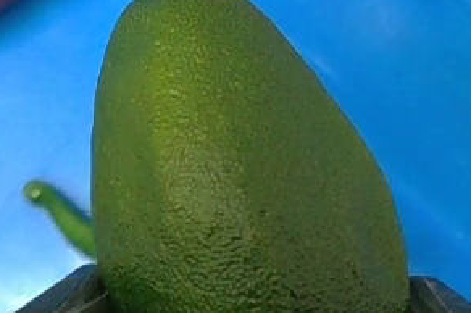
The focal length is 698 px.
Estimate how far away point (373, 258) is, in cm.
11.9
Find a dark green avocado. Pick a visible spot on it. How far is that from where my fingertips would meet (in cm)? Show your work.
Where the fingertips would meet: at (258, 282), depth ≈ 14.9 cm
Dark green avocado: at (245, 236), depth ≈ 11.0 cm
Forward = object depth − fingertip depth = 11.0 − 14.9 = -3.9 cm
Right of the fingertips ≈ -0.1 cm
Down from the fingertips ≈ -1.2 cm
Total distance = √(forward² + right² + down²) = √((-3.9)² + (-0.1)² + (-1.2)²) = 4.1 cm
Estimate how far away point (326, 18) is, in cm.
27.0
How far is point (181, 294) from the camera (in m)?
0.112
